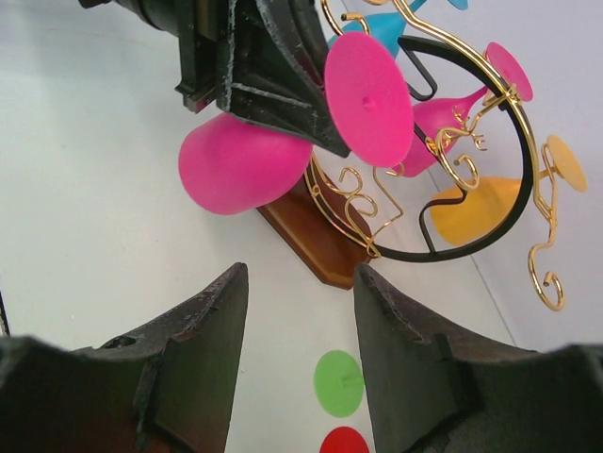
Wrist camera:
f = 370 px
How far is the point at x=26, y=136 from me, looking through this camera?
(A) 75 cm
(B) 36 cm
(B)
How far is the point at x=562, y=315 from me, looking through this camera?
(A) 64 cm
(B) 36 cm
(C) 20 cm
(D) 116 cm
(A)
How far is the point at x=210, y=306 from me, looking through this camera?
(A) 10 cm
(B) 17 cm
(A)
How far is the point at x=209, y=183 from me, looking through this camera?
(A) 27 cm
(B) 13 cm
(A)
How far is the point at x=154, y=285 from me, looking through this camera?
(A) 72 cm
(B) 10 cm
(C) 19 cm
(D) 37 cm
(D)
